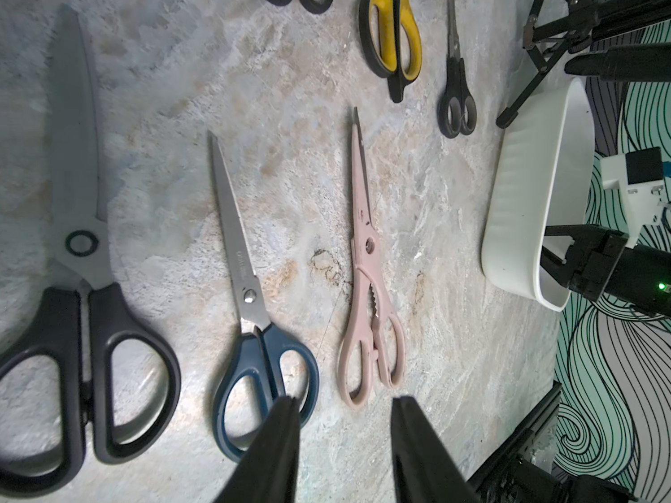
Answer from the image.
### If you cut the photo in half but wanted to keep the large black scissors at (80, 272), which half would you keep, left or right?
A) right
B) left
B)

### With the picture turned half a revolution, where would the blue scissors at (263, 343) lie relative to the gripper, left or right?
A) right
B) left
A)

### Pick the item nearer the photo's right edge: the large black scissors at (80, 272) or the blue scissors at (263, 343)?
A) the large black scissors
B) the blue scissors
B)

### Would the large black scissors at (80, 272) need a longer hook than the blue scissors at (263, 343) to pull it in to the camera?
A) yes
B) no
B)

